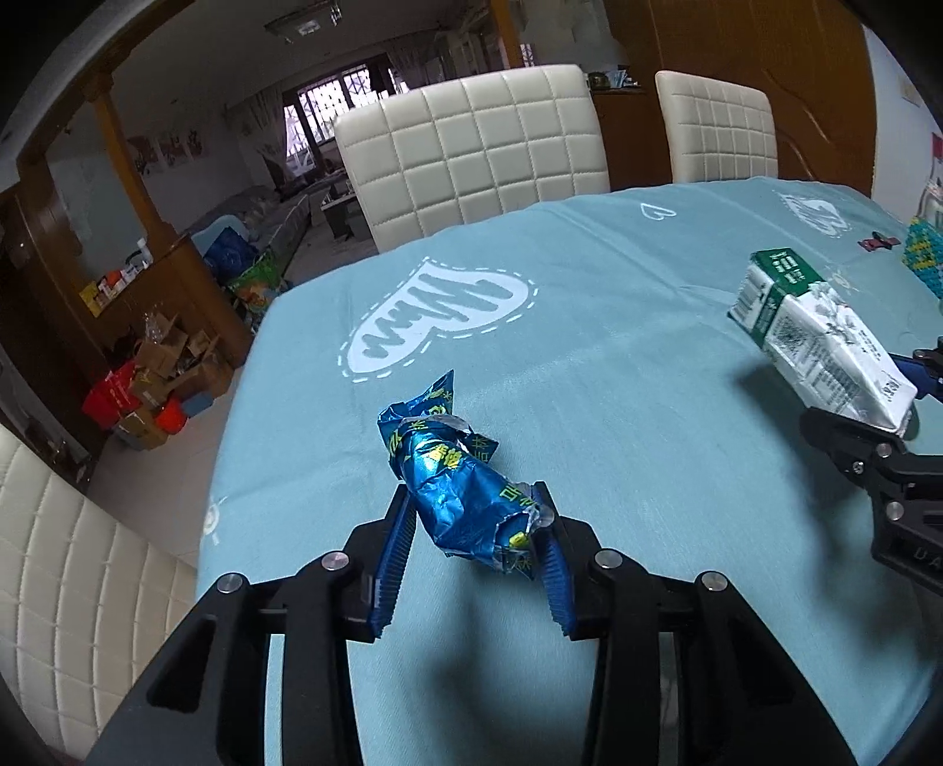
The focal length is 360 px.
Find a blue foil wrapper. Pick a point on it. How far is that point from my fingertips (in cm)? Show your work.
Where the fingertips would meet: pixel (471, 495), depth ≈ 13.1 cm
Blue foil wrapper: pixel (479, 517), depth ≈ 9.6 cm
Ahead = object depth - fingertip depth = 9.6 - 13.1 = -3.5 cm
Right of the fingertips ≈ 0.2 cm
Down from the fingertips ≈ -0.3 cm
Distance = sqrt(ahead^2 + right^2 + down^2) = sqrt((-3.5)^2 + 0.2^2 + (-0.3)^2) = 3.5 cm
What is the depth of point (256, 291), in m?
2.010
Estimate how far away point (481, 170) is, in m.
0.463
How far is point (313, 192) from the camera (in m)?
3.705
